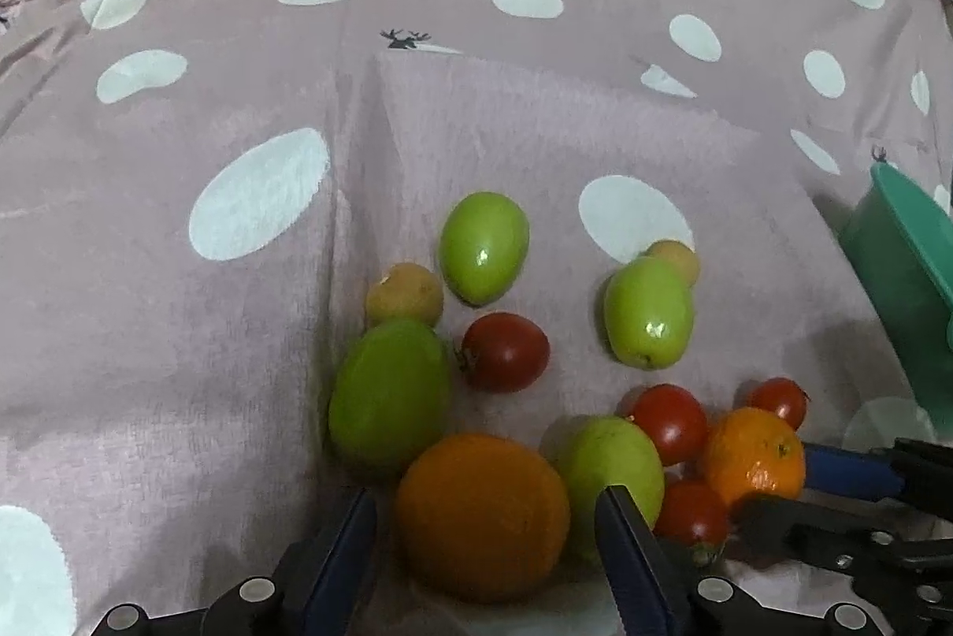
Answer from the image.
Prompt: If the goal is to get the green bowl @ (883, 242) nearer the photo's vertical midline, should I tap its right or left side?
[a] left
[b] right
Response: b

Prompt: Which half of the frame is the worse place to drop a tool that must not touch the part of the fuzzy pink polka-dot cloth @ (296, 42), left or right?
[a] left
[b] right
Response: a

